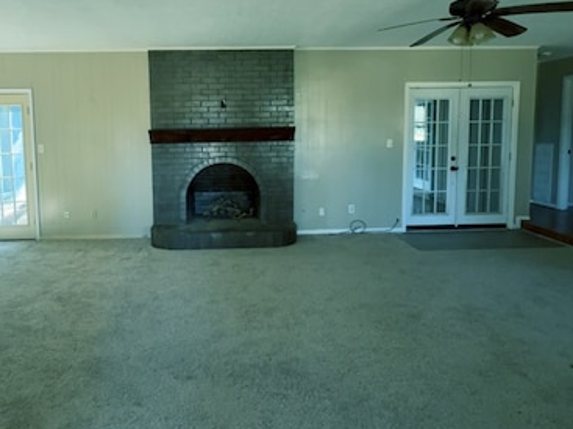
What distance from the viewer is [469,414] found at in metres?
2.38

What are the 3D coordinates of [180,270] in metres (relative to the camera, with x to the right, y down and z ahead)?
(-1.19, 0.58, 4.24)

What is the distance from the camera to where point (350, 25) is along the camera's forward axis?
13.6ft

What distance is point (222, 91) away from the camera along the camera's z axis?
199 inches

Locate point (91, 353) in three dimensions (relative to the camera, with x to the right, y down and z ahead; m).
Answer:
(-1.36, 0.93, 2.66)

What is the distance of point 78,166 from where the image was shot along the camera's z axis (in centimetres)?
505

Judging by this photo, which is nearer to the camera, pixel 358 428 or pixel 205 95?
pixel 358 428

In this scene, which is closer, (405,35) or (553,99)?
(405,35)

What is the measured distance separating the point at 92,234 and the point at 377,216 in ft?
13.5

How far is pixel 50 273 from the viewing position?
13.1 feet

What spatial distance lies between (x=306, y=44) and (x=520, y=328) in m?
3.80

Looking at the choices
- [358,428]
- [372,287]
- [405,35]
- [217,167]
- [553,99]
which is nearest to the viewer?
[358,428]

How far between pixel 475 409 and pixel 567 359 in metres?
0.97

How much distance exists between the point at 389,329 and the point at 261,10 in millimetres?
2925

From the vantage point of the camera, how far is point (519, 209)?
20.8ft

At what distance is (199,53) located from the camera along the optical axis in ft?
16.1

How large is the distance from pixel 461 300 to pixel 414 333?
2.78 feet

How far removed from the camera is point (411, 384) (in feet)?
8.48

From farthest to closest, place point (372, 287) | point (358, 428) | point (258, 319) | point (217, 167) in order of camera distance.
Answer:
point (217, 167) → point (372, 287) → point (258, 319) → point (358, 428)

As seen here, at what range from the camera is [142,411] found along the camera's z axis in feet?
7.20

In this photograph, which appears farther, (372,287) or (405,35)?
(405,35)

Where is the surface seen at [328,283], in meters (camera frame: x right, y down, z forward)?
(0.37, 0.63, 4.06)

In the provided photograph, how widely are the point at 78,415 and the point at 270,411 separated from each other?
3.38 feet
